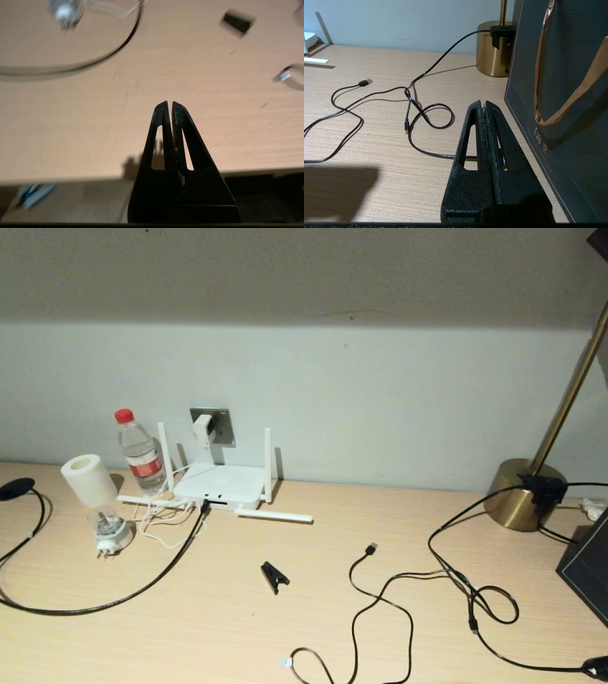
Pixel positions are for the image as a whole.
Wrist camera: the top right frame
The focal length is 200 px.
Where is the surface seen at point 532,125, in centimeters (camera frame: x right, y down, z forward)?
(13.1, 1.9, 34.7)

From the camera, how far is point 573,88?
228 millimetres

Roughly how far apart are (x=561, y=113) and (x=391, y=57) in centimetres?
55.1

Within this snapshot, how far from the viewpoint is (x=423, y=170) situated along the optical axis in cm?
33.7

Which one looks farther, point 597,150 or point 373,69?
point 373,69

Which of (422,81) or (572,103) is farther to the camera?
(422,81)

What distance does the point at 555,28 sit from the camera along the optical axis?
24.4cm

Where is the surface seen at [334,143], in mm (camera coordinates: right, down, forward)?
(-224, 53, 385)

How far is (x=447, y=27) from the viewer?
1.996 ft

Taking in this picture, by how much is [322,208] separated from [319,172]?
0.220ft

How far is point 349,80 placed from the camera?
537 millimetres

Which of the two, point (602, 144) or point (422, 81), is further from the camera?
point (422, 81)

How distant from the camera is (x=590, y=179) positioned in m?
0.22

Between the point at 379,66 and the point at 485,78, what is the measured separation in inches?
11.81

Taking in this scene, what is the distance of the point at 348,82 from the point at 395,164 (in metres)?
0.30

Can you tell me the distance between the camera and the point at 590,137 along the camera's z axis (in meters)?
0.21

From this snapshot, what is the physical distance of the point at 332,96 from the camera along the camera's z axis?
48.4cm
